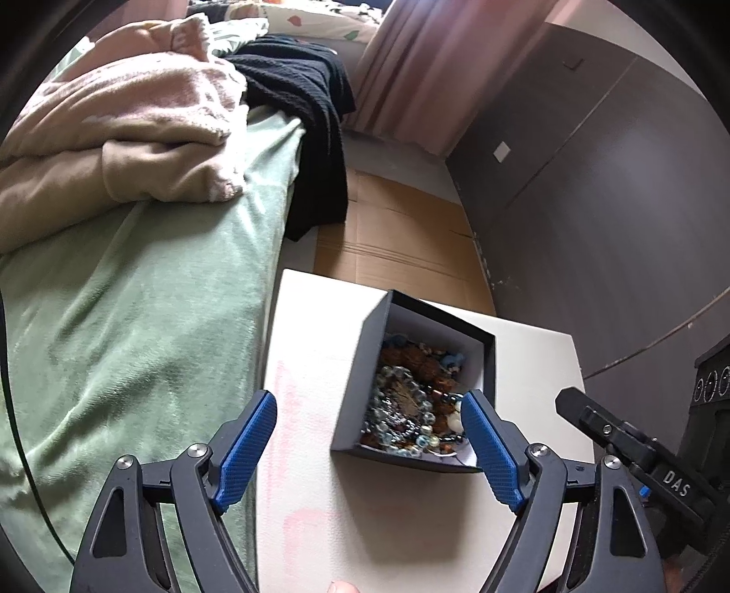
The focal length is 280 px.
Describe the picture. A gripper with blue pads is held over a white table with an open box of beaded jewelry, next to a bed with a green cover and rumpled blankets.
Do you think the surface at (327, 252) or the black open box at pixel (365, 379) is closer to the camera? black open box at pixel (365, 379)
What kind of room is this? It looks like a bedroom, with a bed beside a white table.
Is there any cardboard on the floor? Yes, a brown piece.
